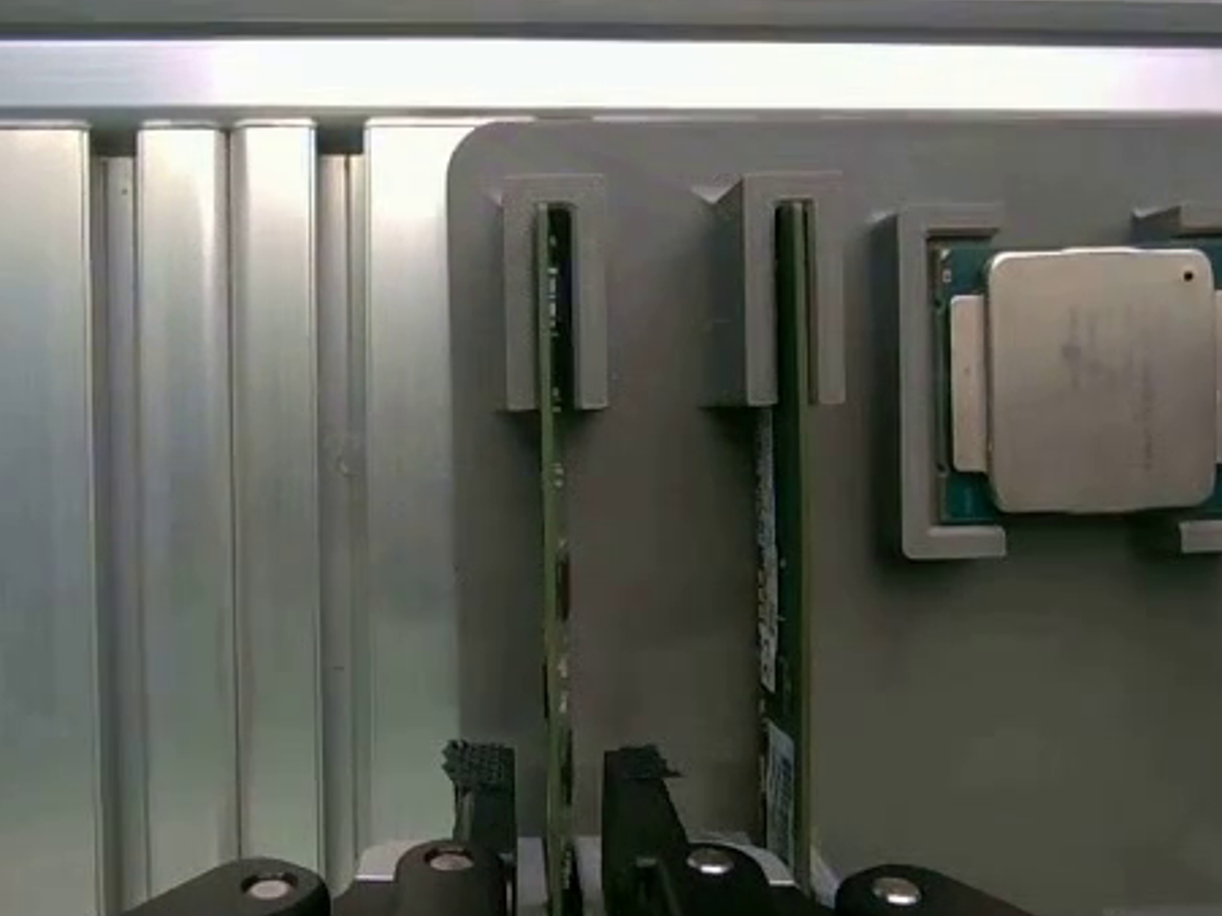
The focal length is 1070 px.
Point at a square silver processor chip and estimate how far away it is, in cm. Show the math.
Pixel: (1098, 331)
Endpoints: (1101, 250), (1101, 513)
Size in the image = 513 - 250 = 263 px
Physical size ≈ 4.3 cm
Depth = focal length · physical size / size in the image = 1070 · 4.3 / 263 = 17.5 cm
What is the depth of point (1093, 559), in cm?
18.6
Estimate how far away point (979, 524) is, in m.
0.176
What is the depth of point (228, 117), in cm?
18.8
